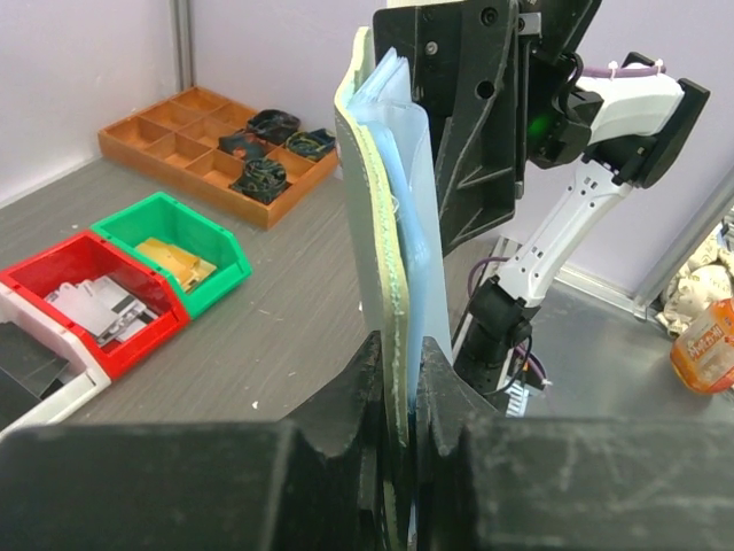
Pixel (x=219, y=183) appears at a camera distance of ninety-one centimetres.
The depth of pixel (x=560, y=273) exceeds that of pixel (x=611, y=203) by thirty-five centimetres.
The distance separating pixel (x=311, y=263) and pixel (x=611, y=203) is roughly forty-seven centimetres.
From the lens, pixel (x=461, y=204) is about twenty-two centimetres away.
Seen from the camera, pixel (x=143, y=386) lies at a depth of sixty-three centimetres.
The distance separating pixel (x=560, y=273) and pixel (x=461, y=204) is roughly seventy-seven centimetres.
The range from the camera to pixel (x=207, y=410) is sixty-two centimetres.
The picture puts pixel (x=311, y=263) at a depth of eighty-three centimetres.
